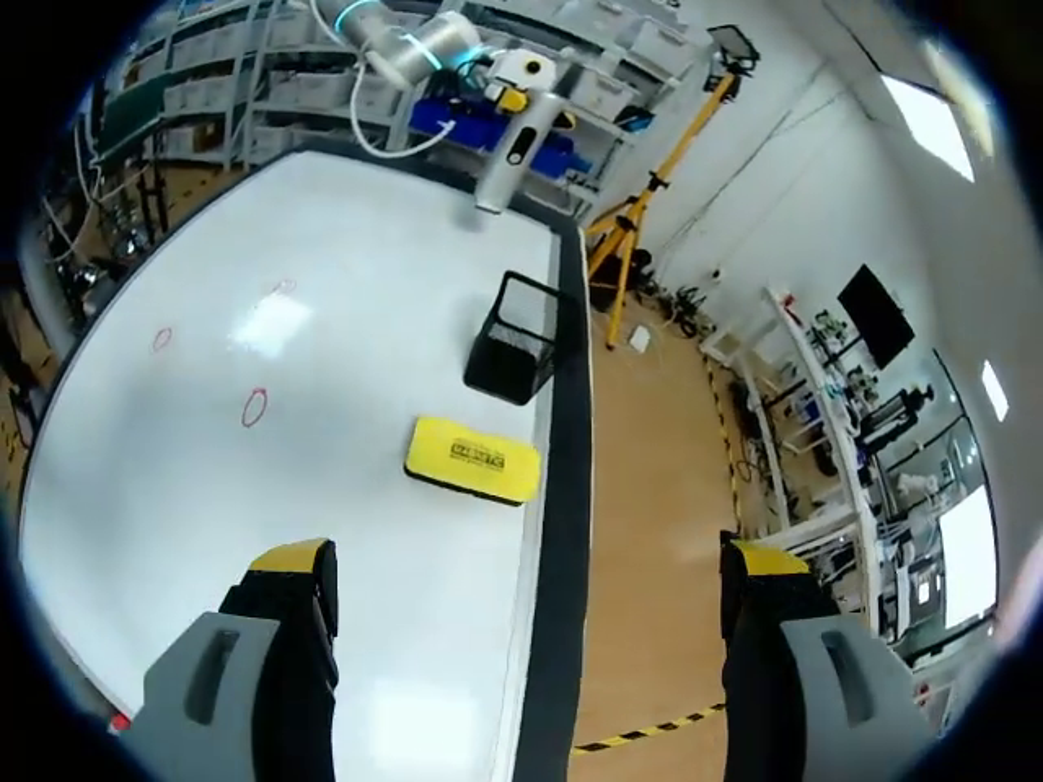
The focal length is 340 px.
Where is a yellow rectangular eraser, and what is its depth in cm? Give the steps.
Position in the image: (453, 456)
Edge pixels: (412, 443), (539, 479)
Size in the image = √((539 − 412)² + (479 − 443)²) = 132 px
Actual size ≈ 10.8 cm
Depth = focal length × actual size ÷ size in the image = 340 × 10.8 ÷ 132 = 27.8 cm
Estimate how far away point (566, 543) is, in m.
0.295
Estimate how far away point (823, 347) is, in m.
1.883
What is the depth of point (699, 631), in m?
1.128
